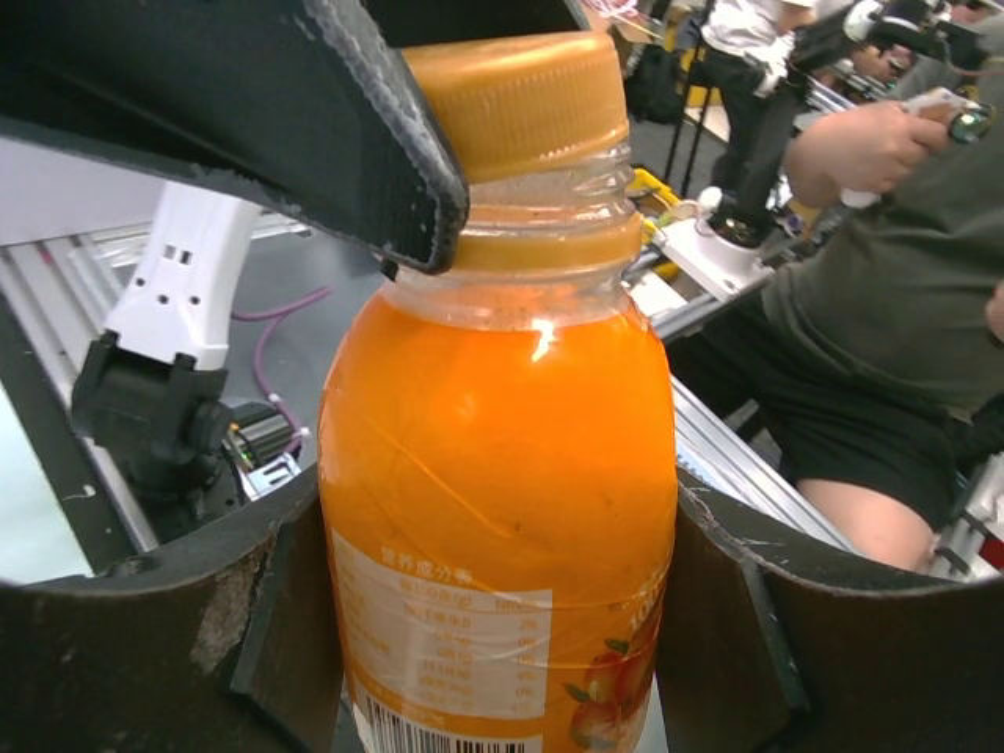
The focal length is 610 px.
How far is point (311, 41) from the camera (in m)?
0.06
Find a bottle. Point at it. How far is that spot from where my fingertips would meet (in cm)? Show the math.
Where the fingertips would meet: at (499, 454), depth ≈ 14.9 cm
Bottle: at (496, 463), depth ≈ 8.2 cm
Forward = object depth - fingertip depth = 8.2 - 14.9 = -6.7 cm
Right of the fingertips ≈ 0.0 cm
Down from the fingertips ≈ -0.7 cm
Straight-line distance = √(forward² + right² + down²) = √((-6.7)² + 0.0² + (-0.7)²) = 6.7 cm
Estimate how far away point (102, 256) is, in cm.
62.2
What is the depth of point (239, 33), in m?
0.06
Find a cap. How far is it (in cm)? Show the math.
Position in the image: (524, 105)
Opposite edges: (509, 40), (528, 172)
Apparent size = √((528 - 509)² + (172 - 40)²) = 133 px
True size ≈ 1.6 cm
Depth = focal length × true size / apparent size = 610 × 1.6 / 133 = 7.3 cm
